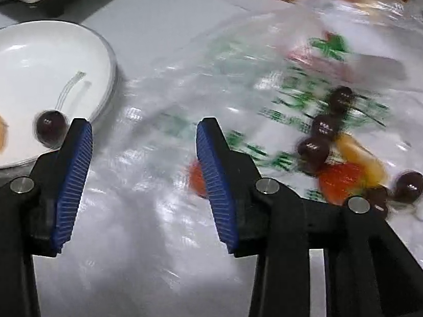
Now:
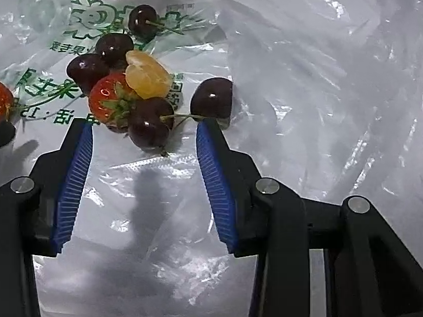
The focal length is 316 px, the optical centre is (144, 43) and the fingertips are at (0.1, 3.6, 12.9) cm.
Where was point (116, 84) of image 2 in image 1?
[358, 174]
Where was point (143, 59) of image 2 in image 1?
[363, 148]
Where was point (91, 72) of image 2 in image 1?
[322, 154]
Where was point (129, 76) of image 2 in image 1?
[365, 166]
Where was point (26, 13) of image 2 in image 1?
[219, 62]
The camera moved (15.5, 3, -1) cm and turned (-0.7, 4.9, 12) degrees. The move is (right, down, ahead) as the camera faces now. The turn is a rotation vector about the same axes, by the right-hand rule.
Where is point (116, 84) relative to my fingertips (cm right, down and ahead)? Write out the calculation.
Match in image 1: (358, 174)
Lens distortion: too large to triangulate
Depth by eye ≈ 17.9 cm
Right of the camera = (x − centre x) × depth ÷ focal length = (116 − 144) × 17.9 ÷ 316 = -1.6 cm
Down from the camera = (y − centre y) × depth ÷ focal length = (84 − 43) × 17.9 ÷ 316 = 2.3 cm
From the fingertips = (right, down, depth) − fingertips = (-1.6, 2.3, 17.9) − (0.1, 3.6, 12.9) = (-1.7, -1.3, 5.0) cm
Is that point where the fingertips would close? no
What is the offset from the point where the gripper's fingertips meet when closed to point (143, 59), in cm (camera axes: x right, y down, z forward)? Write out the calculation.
Match in image 1: (363, 148)
Lens distortion: too large to triangulate
Depth by eye ≈ 20.2 cm
Right of the camera = (x − centre x) × depth ÷ focal length = (143 − 144) × 20.2 ÷ 316 = -0.1 cm
Down from the camera = (y − centre y) × depth ÷ focal length = (59 − 43) × 20.2 ÷ 316 = 1.0 cm
From the fingertips = (right, down, depth) − fingertips = (-0.1, 1.0, 20.2) − (0.1, 3.6, 12.9) = (-0.2, -2.6, 7.3) cm
Is that point where the fingertips would close? no
